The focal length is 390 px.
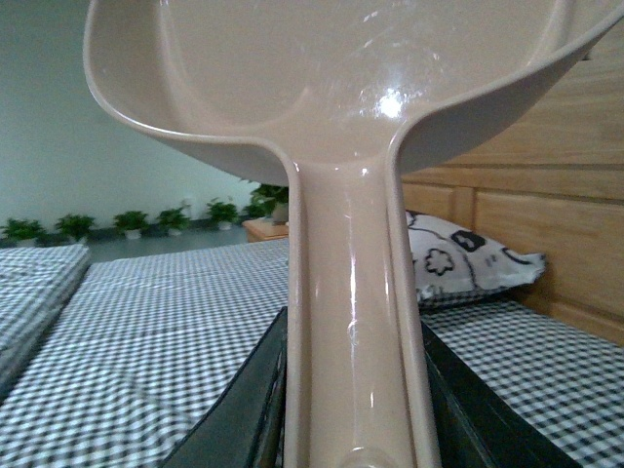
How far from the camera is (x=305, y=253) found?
3.69 inches

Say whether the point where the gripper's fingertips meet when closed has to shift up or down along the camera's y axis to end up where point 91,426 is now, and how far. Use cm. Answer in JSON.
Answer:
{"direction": "down", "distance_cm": 24.9}

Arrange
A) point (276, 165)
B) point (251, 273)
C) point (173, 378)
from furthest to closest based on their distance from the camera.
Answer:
point (251, 273) → point (173, 378) → point (276, 165)

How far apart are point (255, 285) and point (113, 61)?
3.158 feet

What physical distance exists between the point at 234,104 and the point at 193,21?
0.181ft

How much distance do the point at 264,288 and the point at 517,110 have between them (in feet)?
3.294

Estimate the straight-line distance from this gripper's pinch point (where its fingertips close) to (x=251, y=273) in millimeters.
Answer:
1131

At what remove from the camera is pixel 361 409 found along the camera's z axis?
76 millimetres

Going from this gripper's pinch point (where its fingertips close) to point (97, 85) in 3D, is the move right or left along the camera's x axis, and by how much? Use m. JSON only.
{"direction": "left", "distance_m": 0.091}

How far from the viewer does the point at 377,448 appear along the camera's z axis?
7.3 cm

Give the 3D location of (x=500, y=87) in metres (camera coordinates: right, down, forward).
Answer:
(0.045, -0.036, 0.092)

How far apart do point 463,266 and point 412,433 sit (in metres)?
0.832

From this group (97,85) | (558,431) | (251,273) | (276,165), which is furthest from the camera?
(251,273)

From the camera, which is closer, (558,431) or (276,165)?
(276,165)

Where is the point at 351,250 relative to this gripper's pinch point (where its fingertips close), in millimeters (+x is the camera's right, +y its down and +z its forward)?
(1, -19, -8)

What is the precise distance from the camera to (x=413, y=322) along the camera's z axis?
78 millimetres

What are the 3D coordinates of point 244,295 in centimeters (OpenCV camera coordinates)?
(-17.8, 14.9, 102.9)

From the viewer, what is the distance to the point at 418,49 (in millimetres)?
168

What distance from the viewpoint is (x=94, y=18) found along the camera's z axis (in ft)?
0.562

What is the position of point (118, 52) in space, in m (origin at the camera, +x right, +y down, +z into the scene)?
(-0.089, -0.086, 0.177)

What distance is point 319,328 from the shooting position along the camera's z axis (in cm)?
8.6

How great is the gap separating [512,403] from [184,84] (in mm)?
591

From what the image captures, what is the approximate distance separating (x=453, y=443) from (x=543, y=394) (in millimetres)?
618

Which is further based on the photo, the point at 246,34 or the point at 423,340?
the point at 246,34

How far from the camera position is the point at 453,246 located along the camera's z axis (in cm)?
87.7

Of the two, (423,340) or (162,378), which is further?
(162,378)

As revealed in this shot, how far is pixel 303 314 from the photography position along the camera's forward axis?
0.278ft
